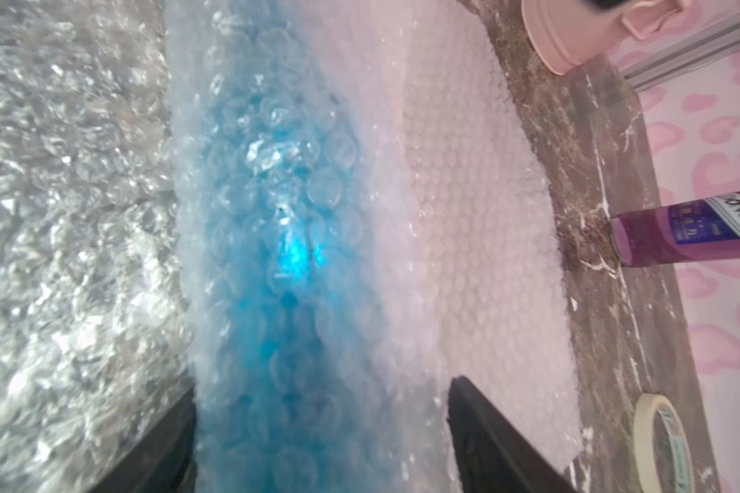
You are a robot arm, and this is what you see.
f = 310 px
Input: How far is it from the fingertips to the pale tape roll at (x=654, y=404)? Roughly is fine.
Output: The fingertips are 34 centimetres from the pale tape roll at (x=654, y=404).
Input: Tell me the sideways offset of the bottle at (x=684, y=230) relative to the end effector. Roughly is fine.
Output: 31 centimetres right to line up with the bottle at (x=684, y=230).
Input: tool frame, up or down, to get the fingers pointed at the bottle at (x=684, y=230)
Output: In the end effector's frame, pointing straight at the bottle at (x=684, y=230) requires the gripper to move down.
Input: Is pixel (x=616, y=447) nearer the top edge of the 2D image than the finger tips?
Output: No.
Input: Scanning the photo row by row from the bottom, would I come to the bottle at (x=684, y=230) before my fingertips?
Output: No.
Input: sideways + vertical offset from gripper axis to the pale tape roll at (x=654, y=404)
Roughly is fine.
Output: The in-plane displacement from the gripper axis to the pale tape roll at (x=654, y=404) amounts to 28 centimetres right and 17 centimetres down.
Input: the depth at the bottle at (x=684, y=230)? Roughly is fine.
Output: Roughly 27 centimetres from the viewpoint.
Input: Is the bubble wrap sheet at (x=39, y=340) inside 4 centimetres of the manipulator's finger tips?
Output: No.
